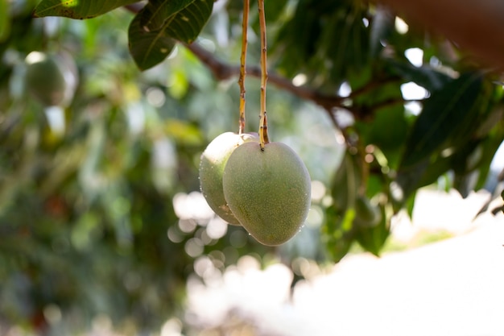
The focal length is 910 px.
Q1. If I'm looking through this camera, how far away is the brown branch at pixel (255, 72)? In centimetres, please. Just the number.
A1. 129.7

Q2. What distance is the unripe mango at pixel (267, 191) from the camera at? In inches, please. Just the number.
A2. 31.9

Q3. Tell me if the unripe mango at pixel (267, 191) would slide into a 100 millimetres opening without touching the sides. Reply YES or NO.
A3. YES

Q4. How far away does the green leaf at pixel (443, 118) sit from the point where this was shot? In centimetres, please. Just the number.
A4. 110.8

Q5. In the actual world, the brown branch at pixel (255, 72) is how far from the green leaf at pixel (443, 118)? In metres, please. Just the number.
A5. 0.306

